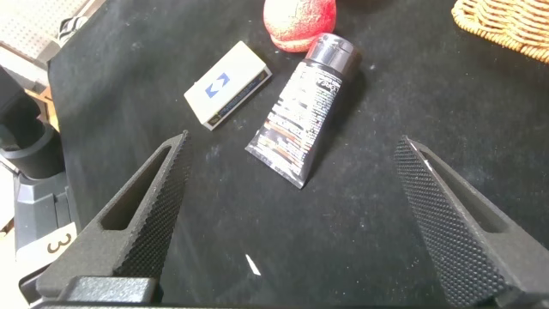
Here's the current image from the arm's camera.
Under 30 centimeters from the camera, the point at (x=353, y=247)? True or false?
true
Need depth of the point at (x=422, y=14) from the camera. (in centimeters) Leave out the unit.
25.6
What is the range offset of the point at (x=94, y=45) behind the point at (x=525, y=100) (centimeters)? Leave out the unit.
36.4
I'd like the distance from the camera to the point at (x=79, y=209). (in centimeters) Leave out the unit.
38.5
